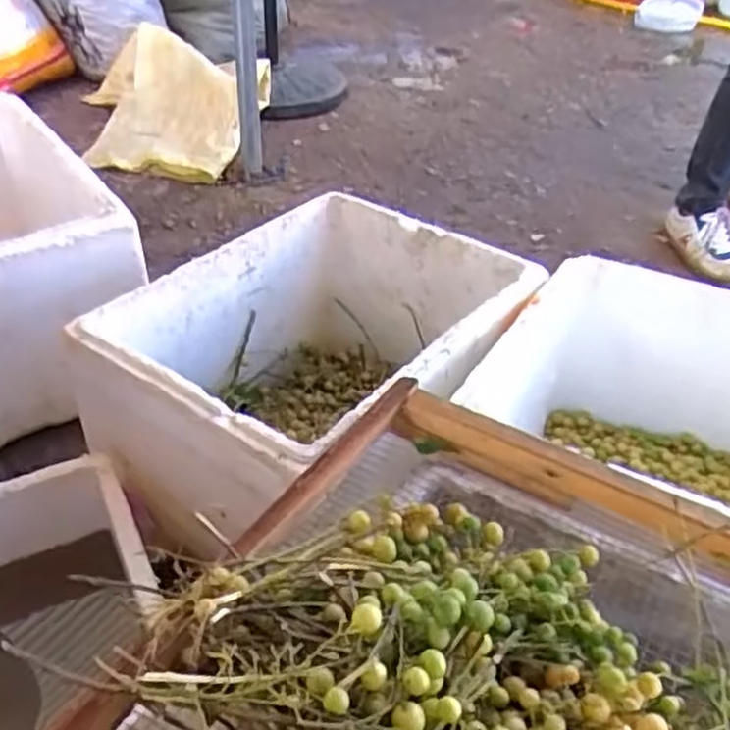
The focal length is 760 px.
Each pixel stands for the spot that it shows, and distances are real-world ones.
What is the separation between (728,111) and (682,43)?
4.416 ft

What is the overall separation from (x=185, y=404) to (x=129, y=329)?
0.224 metres

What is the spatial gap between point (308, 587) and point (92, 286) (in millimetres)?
646

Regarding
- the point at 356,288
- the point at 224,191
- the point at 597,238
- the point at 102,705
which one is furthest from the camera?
the point at 224,191

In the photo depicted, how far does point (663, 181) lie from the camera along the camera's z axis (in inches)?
62.82

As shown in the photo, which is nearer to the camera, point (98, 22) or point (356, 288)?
point (356, 288)

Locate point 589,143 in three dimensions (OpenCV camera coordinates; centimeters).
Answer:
(53.7, -53.0, 181.9)

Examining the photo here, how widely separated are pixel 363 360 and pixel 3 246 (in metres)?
0.520

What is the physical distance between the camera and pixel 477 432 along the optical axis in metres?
0.668

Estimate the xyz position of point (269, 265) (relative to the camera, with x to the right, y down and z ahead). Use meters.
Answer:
(-0.130, -0.136, 1.036)

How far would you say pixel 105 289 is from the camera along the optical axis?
3.312 ft

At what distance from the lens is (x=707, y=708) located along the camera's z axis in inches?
18.74

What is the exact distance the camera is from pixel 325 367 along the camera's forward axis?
112.4 cm

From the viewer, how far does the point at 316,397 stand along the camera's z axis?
1093 millimetres

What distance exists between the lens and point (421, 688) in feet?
1.283

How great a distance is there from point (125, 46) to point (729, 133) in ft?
5.083

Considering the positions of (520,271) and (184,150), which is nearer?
(520,271)

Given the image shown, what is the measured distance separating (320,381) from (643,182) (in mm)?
891

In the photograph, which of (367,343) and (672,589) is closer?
(672,589)

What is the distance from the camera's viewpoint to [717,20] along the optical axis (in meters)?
2.357

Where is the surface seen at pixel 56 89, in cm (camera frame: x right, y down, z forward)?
(-81.8, -72.9, 201.3)

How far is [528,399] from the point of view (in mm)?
1065

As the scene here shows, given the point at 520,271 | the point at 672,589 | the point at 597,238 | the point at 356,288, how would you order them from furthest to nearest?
the point at 597,238 > the point at 356,288 > the point at 520,271 > the point at 672,589
